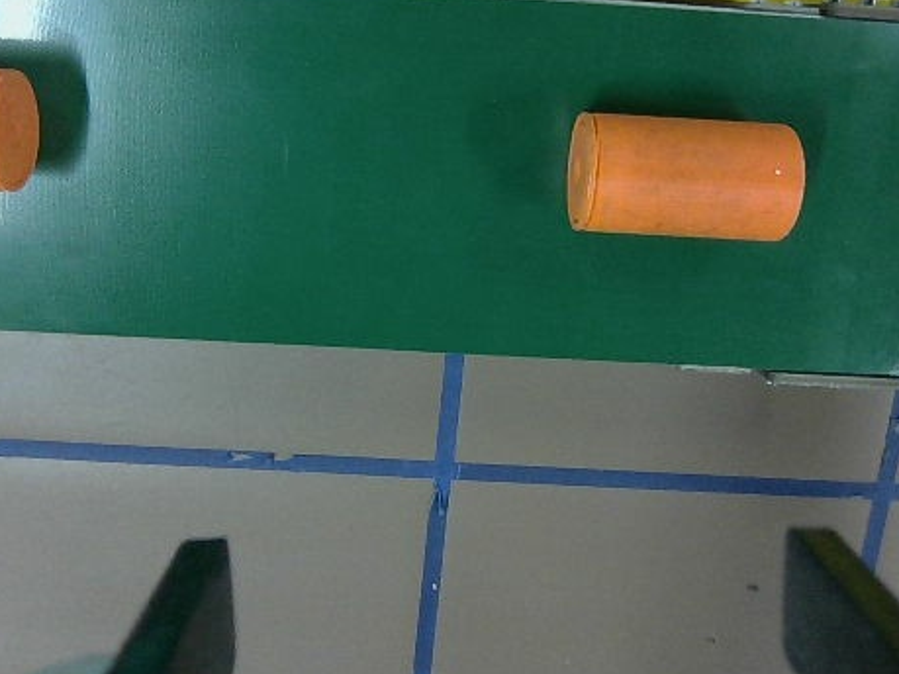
- What is the fingertip distance to the plain orange cylinder at (686, 177) in cm?
= 21.0
